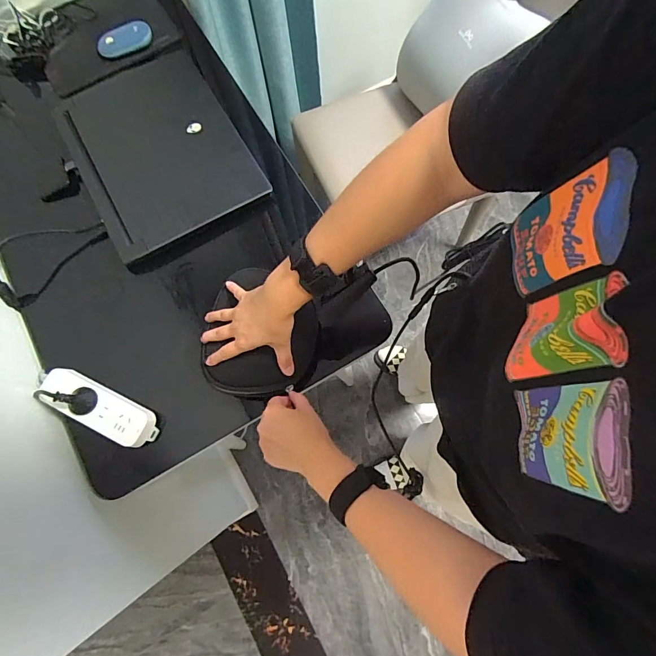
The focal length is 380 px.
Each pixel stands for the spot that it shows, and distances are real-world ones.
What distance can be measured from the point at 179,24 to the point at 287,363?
784 millimetres

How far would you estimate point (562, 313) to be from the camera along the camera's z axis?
0.240 meters

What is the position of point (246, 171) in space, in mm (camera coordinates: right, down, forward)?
(-141, -270, 666)

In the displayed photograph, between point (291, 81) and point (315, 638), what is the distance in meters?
1.676

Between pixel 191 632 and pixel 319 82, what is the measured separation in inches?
75.40

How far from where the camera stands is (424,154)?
298 millimetres

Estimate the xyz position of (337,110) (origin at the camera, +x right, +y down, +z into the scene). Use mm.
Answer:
(28, -625, 1109)

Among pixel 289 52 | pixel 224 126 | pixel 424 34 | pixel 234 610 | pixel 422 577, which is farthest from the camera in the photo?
pixel 234 610

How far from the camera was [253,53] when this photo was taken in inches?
41.97

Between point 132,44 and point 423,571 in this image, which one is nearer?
point 423,571

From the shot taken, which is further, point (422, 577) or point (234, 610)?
point (234, 610)

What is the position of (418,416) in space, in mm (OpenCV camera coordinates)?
(304, 297, 1293)

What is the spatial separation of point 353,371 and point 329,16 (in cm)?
113.2

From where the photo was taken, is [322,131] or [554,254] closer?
[554,254]

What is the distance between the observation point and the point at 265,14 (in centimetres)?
98.1

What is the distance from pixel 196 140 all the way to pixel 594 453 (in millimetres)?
732

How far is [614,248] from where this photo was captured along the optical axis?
196mm

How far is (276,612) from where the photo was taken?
1182 mm

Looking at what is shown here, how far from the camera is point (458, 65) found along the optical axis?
2.948ft

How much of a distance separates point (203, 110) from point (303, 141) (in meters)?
0.493

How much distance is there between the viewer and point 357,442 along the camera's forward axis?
49.63 inches

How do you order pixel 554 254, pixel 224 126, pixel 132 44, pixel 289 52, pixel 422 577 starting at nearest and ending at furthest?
pixel 554 254 < pixel 422 577 < pixel 224 126 < pixel 132 44 < pixel 289 52

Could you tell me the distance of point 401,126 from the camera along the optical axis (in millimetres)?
1196
